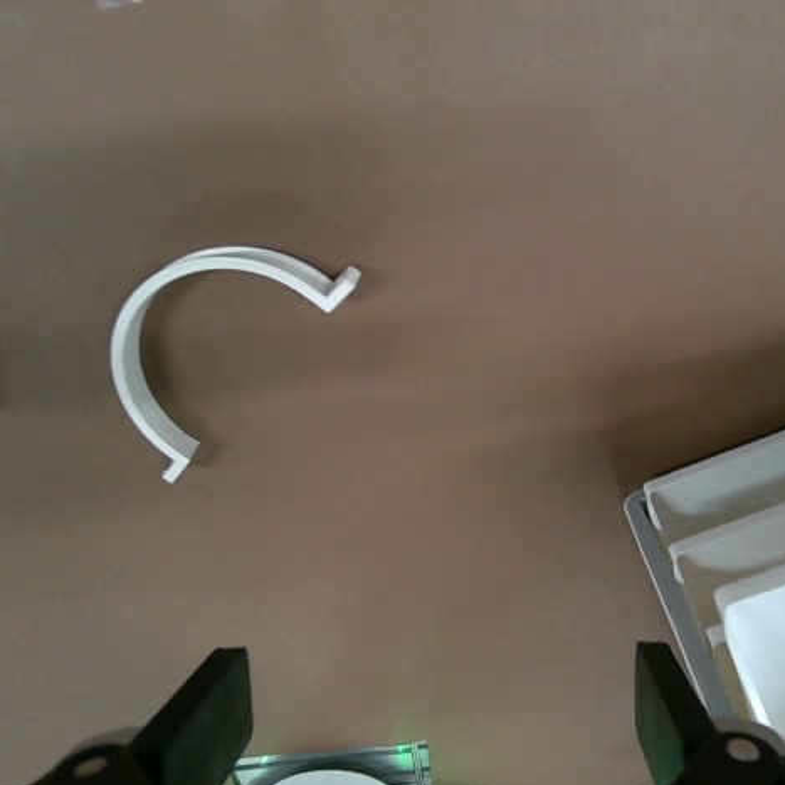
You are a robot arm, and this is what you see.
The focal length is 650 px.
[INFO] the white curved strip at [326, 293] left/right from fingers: left: 9 cm
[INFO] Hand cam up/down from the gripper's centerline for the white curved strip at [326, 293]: up
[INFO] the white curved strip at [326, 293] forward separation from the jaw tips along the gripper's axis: 24 cm
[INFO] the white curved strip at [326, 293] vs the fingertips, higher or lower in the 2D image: higher
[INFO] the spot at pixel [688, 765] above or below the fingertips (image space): below
